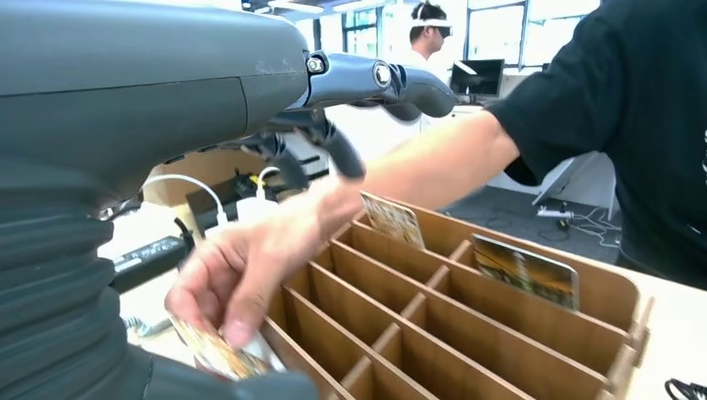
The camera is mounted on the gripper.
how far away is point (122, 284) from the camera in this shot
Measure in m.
It's about 0.413 m away.
